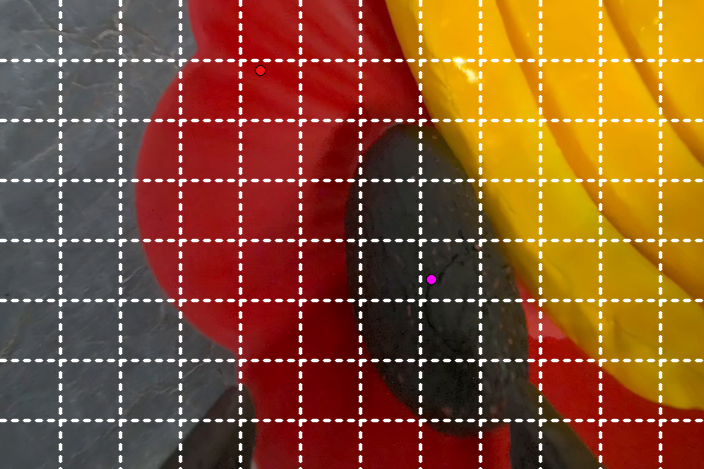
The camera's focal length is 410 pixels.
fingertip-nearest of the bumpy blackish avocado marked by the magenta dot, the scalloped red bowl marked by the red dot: bumpy blackish avocado
